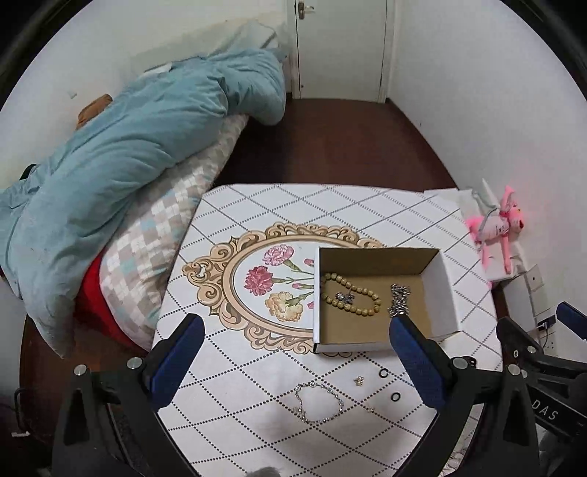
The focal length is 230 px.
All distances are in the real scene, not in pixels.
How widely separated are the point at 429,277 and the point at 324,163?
1055 millimetres

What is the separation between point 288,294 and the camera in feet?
1.057

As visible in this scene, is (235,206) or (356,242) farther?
(235,206)

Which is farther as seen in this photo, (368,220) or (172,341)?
(368,220)

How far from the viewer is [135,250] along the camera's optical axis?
0.337 metres

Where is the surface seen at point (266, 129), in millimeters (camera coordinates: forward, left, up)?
(1471, 209, 877)

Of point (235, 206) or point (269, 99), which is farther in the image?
point (269, 99)

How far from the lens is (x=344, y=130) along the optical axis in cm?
143.1

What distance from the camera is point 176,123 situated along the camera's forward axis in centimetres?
38.9

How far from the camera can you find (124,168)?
0.312m

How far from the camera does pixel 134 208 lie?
38.4 cm

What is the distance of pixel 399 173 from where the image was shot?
1156 millimetres

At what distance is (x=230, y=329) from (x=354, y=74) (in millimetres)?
2288

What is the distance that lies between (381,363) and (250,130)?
1657 millimetres

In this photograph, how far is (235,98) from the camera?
603 millimetres

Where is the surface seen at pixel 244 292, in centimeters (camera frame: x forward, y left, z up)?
(32.6, 7.6, -6.4)

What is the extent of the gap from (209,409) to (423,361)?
28.4cm
